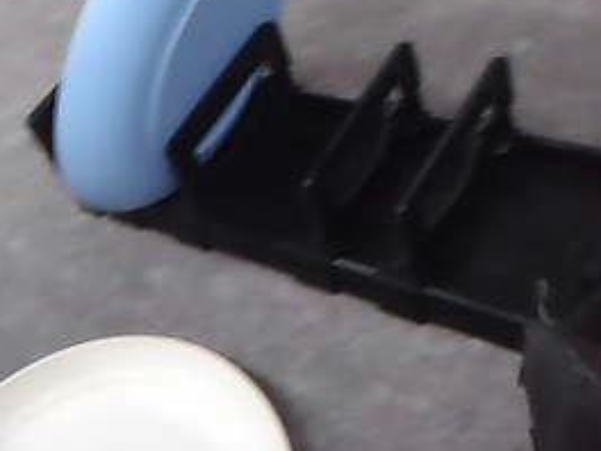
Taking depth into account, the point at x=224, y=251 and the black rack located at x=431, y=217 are 0.126m apart.
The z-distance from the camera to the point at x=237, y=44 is 0.545m.
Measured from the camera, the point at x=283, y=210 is 0.564m away.
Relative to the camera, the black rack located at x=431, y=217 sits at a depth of 0.495m.
